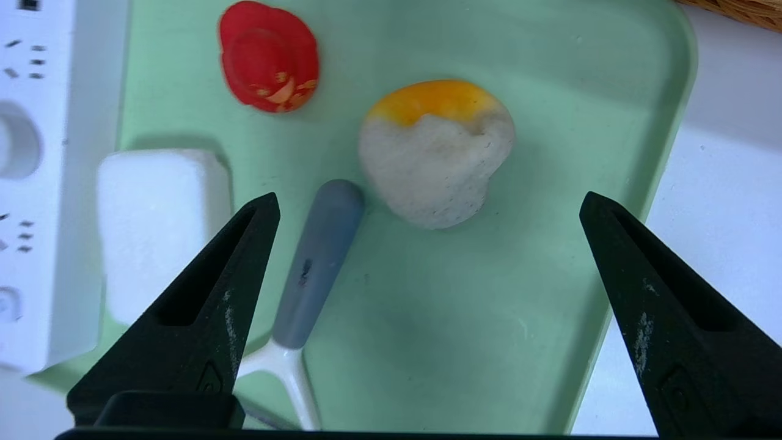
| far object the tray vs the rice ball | the tray |
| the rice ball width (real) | 2.2 inches |
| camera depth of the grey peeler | 7.3 inches |
